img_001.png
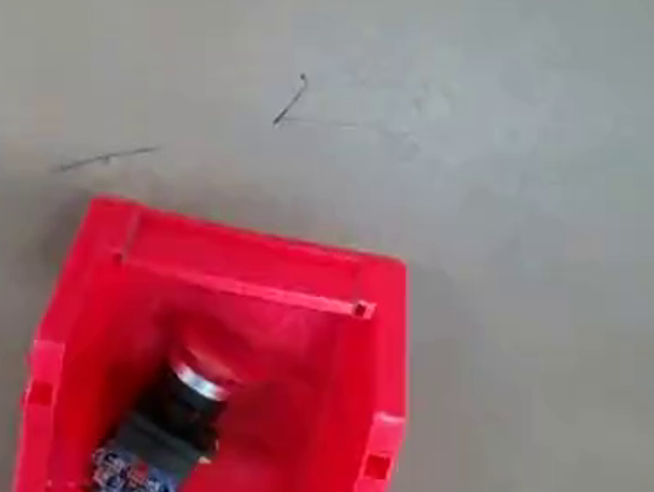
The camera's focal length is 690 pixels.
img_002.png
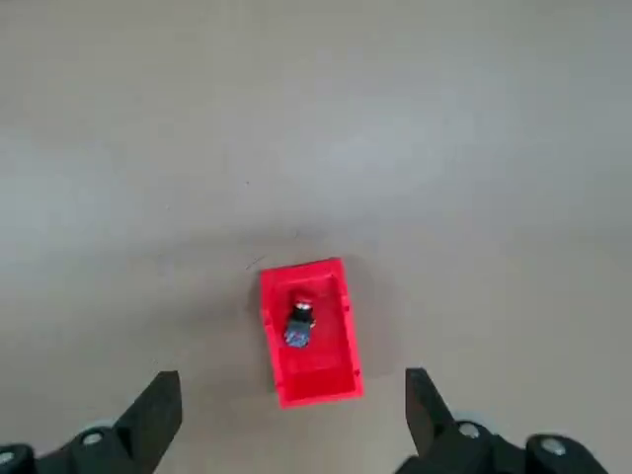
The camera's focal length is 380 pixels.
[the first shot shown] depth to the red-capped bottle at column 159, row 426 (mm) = 249
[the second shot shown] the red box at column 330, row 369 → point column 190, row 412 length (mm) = 233
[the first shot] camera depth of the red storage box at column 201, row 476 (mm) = 274
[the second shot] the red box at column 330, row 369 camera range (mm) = 562
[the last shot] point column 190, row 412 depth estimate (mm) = 592
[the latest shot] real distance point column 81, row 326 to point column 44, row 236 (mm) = 142
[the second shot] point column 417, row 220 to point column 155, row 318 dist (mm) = 412
